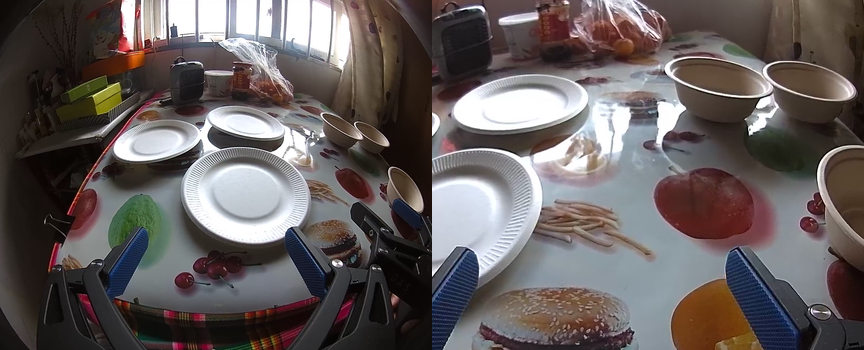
the surface at (x=623, y=266) distance to camera - 18.9 centimetres
the surface at (x=572, y=282) distance from viewpoint - 17.6 centimetres
the surface at (x=737, y=309) z-depth - 16.5 centimetres
sensor-to-surface at (x=830, y=107) distance - 29.6 centimetres
which nearer the surface at (x=684, y=44) or the surface at (x=608, y=218) - the surface at (x=608, y=218)
depth of the surface at (x=518, y=206) - 21.3 centimetres
